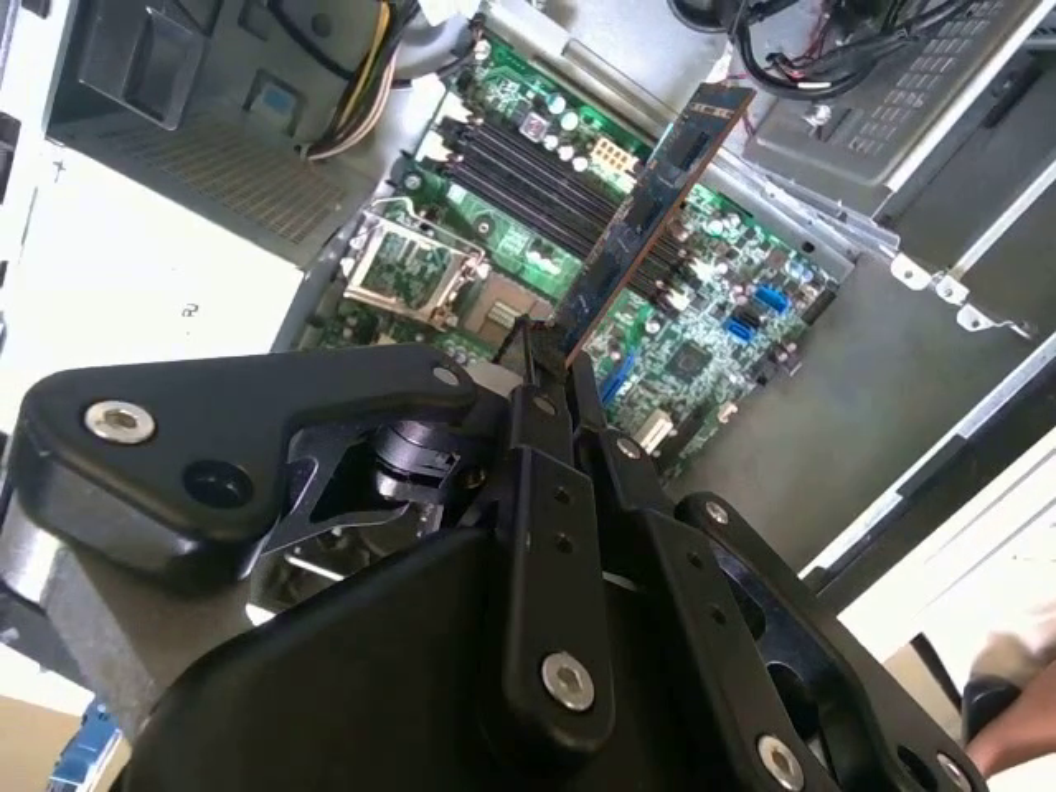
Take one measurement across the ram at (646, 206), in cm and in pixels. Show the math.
Real size ≈ 6.6 cm
Edge pixels: (562, 331), (729, 85)
Size in pixels = √((729 - 562)² + (331 - 85)²) = 297 px
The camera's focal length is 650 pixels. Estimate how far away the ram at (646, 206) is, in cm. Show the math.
Distance = focal length × real size / size in pixels = 650 × 6.6 / 297 = 14.4 cm
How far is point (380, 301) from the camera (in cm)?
35.2
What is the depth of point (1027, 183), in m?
0.217
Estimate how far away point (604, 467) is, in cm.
11.9
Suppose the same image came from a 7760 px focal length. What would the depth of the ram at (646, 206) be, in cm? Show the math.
Distance = focal length × real size / size in pixels = 7760 × 6.6 / 297 = 172.4 cm
